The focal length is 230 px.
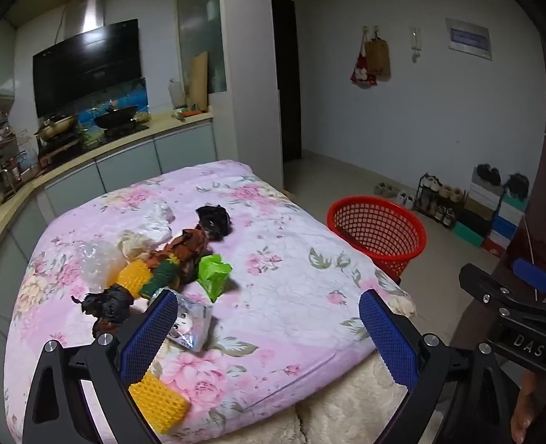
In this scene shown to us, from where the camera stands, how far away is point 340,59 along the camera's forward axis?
1731mm

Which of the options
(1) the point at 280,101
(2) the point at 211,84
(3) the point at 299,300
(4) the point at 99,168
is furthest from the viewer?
(1) the point at 280,101

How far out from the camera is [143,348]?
65mm

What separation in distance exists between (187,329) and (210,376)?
0.178ft

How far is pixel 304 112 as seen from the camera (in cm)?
243.0

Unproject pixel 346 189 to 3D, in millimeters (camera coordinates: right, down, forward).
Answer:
(677, -303, 1980)

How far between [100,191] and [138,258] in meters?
1.05

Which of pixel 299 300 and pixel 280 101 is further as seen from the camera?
pixel 280 101

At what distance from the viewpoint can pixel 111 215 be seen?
449mm

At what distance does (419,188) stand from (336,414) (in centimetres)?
189.7

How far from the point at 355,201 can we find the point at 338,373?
1.236 ft

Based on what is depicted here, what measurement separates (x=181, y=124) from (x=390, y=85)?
5.651 ft

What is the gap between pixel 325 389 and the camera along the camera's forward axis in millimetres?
205

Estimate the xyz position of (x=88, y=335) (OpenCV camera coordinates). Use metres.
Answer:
(-0.247, 0.149, 0.197)

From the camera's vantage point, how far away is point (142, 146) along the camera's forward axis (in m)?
1.07

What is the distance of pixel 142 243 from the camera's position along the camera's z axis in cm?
31.5

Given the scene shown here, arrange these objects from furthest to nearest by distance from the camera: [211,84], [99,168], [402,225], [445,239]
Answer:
1. [445,239]
2. [211,84]
3. [99,168]
4. [402,225]

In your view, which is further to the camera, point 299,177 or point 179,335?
point 299,177

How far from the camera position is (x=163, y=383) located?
0.537 ft

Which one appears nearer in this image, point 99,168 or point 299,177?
point 99,168

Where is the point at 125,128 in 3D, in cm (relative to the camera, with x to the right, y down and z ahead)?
(-96.1, -62.5, 115.4)

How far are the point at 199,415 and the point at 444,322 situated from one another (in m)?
1.18

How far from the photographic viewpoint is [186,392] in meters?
0.16
